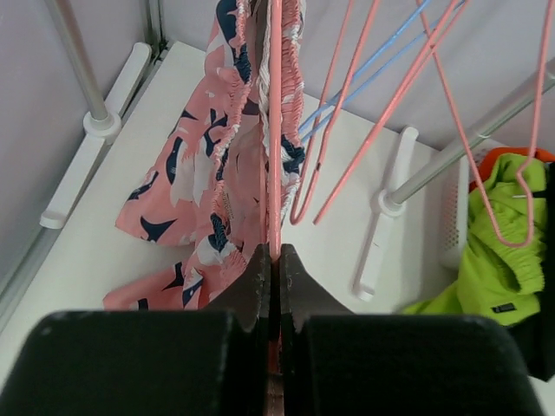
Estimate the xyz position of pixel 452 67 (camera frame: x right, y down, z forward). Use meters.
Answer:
(0.280, -0.241, 0.539)

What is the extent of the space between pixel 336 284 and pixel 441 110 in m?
0.381

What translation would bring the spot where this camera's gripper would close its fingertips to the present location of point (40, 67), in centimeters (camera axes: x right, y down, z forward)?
(-28.3, -19.5, 24.6)

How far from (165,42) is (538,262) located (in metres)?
0.739

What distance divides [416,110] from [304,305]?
0.655 meters

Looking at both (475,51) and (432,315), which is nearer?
(432,315)

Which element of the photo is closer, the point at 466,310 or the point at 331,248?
the point at 466,310

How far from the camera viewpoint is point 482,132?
1.283 ft

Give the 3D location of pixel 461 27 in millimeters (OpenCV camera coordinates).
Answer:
(264, -272, 478)

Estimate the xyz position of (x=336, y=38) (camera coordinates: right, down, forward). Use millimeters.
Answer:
(94, -293, 552)

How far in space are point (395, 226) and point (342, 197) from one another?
112 millimetres

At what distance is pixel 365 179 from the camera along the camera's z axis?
64.5cm

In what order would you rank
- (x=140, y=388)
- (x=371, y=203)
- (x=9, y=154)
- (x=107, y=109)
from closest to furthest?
(x=140, y=388) → (x=9, y=154) → (x=107, y=109) → (x=371, y=203)

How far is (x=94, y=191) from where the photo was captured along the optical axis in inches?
20.35

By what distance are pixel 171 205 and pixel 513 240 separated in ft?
1.641

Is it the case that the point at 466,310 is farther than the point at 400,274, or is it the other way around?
the point at 400,274

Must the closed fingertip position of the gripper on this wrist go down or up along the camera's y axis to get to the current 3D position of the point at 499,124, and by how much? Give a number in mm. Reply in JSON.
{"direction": "up", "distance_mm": 120}

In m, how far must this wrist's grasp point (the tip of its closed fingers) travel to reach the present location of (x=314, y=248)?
0.429

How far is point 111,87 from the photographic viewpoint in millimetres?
583

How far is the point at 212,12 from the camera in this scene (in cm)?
57.7

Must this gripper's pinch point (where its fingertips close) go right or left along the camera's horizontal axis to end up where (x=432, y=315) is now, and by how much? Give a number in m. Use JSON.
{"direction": "right", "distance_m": 0.017}

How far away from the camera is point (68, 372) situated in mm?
31

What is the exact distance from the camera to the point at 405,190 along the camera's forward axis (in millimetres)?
558

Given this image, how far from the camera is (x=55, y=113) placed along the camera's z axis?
0.461m

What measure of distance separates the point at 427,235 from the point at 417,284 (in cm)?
10.0

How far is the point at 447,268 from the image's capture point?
24.42 inches

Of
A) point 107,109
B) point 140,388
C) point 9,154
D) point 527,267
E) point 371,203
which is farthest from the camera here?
point 371,203
